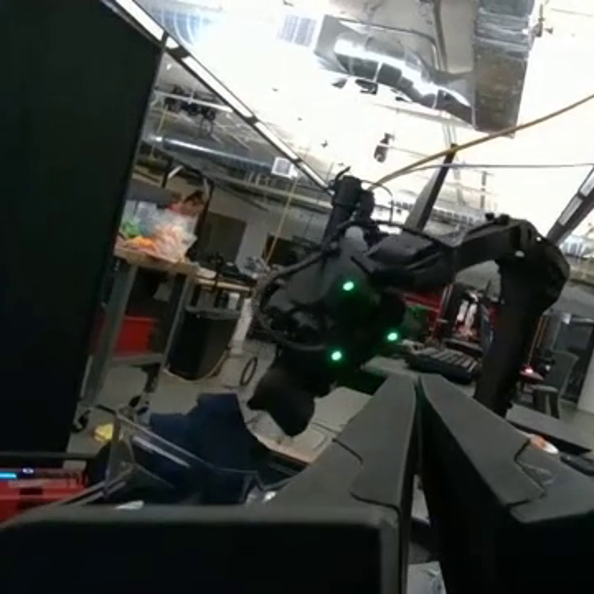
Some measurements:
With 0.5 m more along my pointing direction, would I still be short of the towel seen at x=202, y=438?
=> no
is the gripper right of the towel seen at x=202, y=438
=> yes
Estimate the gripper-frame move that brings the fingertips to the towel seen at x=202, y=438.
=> left by 0.167 m / down by 0.235 m / forward by 0.330 m
